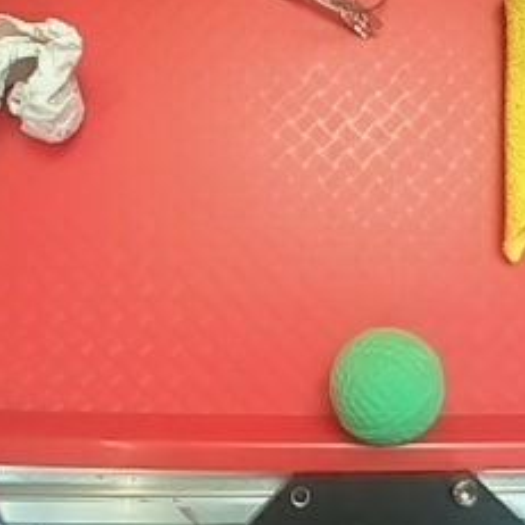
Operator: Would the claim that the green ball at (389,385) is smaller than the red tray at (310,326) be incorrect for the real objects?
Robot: no
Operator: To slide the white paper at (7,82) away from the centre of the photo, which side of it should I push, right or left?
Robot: right
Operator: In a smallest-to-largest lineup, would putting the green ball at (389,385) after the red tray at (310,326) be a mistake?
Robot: yes
